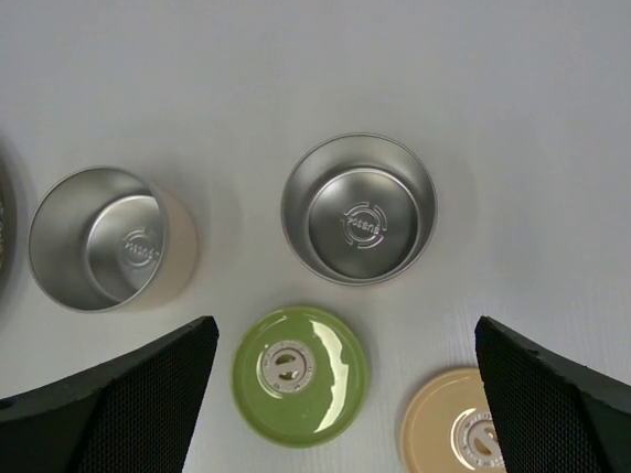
The green lid @ (300, 366) doesn't move. Which direction in the frame, up or down, does the tan lid @ (452, 457) have to travel to reach it?
=> Up.
To get to the green lid @ (300, 366) in this view, which way must the tan lid @ (452, 457) slide, left or right?
=> Left.
Would a 0.2 m gap between the fingers be wide enough for the green lid @ (300, 366)? Return a boolean.
=> True
